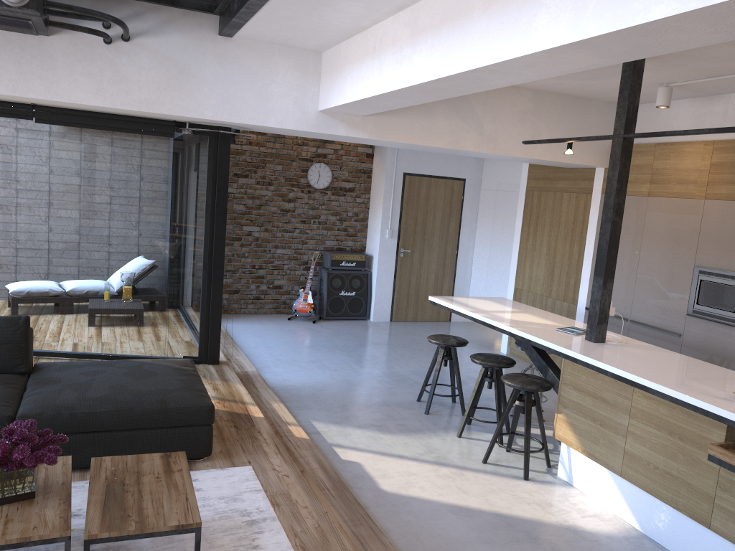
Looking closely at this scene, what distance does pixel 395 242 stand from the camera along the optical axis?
8.99 meters

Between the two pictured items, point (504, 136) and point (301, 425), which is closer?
point (301, 425)

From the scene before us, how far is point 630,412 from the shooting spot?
3685mm

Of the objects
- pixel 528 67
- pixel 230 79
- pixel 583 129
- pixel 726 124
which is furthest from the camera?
pixel 583 129

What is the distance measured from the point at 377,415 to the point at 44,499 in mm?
3134

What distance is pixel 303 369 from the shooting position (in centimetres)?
639

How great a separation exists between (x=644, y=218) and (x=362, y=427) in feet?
10.6

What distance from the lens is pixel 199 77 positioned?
4691 millimetres

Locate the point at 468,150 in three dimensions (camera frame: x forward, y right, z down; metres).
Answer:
(5.65, 0.89, -1.20)

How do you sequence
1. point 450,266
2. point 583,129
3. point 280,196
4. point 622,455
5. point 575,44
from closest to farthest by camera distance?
point 575,44 < point 622,455 < point 583,129 < point 280,196 < point 450,266

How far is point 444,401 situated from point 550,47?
12.7 feet

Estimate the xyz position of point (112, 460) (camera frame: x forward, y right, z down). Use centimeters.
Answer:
(280, -112, 77)

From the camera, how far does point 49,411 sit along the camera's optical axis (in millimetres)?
3324

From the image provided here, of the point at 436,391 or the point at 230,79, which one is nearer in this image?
the point at 230,79

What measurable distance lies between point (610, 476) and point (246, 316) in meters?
5.74

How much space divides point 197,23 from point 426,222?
505 centimetres

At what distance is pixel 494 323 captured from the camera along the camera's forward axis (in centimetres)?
495

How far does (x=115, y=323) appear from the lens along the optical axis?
5.50 meters

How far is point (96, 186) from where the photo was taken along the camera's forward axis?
5312 millimetres

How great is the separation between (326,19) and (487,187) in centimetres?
556

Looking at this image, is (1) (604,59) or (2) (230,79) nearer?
(1) (604,59)

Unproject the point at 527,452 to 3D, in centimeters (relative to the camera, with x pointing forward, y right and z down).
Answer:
(429, 108, 113)

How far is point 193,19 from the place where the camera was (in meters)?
4.61
